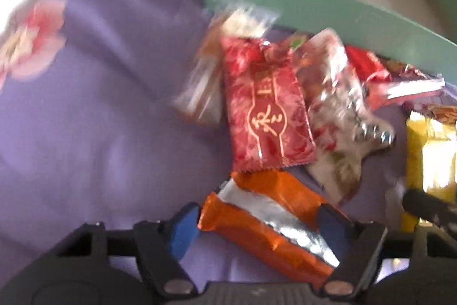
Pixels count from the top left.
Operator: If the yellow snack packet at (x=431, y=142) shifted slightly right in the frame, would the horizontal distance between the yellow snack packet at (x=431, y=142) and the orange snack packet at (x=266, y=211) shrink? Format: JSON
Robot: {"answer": "no"}
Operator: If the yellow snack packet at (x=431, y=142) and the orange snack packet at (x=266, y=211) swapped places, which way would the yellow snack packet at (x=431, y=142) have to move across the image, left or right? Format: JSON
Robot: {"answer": "left"}
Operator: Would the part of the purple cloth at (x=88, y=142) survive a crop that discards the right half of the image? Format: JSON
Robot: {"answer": "yes"}
